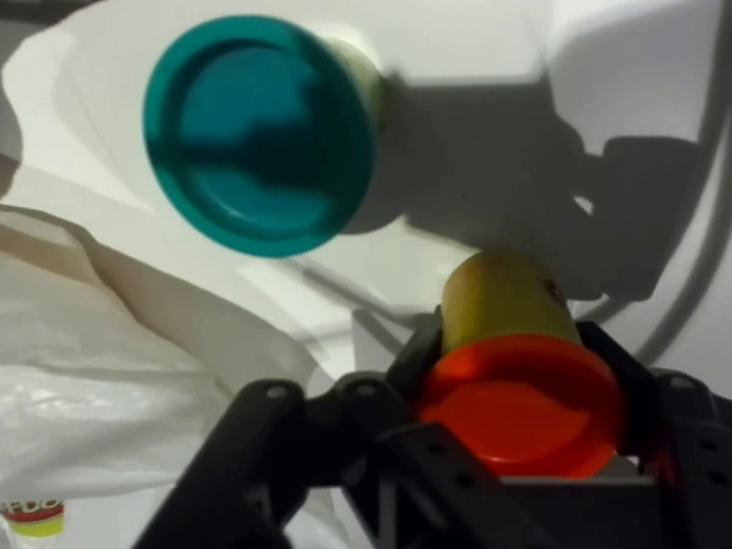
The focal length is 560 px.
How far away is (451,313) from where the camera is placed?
161 millimetres

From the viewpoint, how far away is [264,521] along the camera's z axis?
91 mm

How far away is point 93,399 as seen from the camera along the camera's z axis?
0.146 metres

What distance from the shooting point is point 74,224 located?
0.684 ft

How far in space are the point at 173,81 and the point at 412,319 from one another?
108 millimetres

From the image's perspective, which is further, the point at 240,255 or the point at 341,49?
the point at 240,255

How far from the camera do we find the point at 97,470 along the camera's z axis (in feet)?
0.486

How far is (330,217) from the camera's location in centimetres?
12.9

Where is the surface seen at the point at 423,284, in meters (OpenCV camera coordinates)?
(0.020, 0.004, 0.188)

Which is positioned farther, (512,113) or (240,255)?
(240,255)

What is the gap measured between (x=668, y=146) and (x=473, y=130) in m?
0.055

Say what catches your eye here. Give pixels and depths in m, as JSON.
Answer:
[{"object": "orange-lidded yellow cup", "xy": [521, 412], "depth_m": 0.133}]

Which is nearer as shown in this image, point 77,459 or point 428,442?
point 428,442

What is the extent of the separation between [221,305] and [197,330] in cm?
1.7

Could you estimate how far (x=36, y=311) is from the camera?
0.158 m

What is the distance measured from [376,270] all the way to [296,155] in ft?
0.229

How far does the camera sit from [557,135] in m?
0.157

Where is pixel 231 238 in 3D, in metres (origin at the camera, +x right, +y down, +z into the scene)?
(-0.031, -0.009, 0.134)
